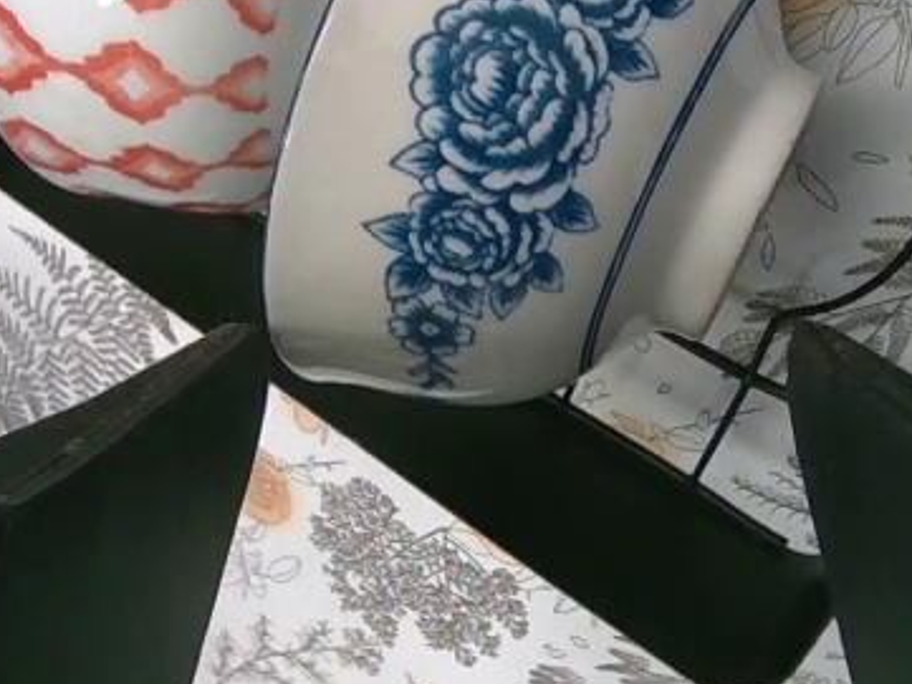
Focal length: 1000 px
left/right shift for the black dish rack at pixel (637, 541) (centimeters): right by 2.3
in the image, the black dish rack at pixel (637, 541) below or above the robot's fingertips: below
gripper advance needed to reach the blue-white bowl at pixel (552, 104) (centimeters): 1.4
